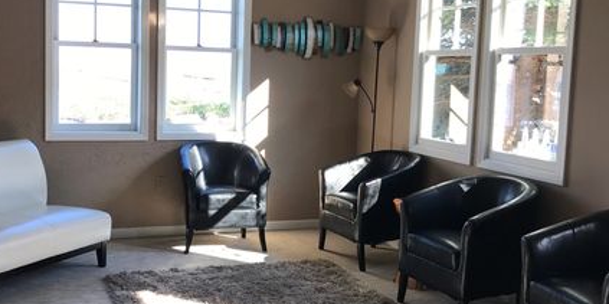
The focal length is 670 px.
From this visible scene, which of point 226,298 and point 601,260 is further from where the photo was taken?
point 226,298

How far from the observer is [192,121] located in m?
5.66

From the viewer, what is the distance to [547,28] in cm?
414

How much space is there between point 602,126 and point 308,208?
2.87m

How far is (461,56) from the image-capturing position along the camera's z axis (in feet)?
16.0

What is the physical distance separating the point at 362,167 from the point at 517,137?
1296 mm

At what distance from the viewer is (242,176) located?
17.6 ft

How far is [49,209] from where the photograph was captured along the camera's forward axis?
175 inches

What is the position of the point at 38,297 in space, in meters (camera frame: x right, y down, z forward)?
(-1.57, 0.86, 3.90)

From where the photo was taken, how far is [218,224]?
498 centimetres

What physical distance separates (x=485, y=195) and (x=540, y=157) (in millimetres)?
396

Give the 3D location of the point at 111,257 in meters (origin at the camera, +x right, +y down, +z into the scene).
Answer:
(-1.39, 0.76, 4.81)

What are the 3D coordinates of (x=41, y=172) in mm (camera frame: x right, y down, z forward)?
(-1849, 143, 4631)

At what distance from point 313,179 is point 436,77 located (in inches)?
58.7

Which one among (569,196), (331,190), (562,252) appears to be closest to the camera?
(562,252)

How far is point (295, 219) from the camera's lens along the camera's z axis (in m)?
6.01

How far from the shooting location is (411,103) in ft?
17.5

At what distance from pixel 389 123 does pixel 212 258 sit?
1858 millimetres

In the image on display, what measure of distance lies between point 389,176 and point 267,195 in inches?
45.9

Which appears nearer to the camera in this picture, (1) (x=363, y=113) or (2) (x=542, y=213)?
(2) (x=542, y=213)

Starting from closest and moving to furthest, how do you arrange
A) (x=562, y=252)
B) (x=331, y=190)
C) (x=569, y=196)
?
(x=562, y=252)
(x=569, y=196)
(x=331, y=190)

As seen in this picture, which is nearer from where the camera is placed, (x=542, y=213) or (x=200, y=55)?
(x=542, y=213)

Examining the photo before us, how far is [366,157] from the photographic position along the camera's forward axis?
17.5 ft
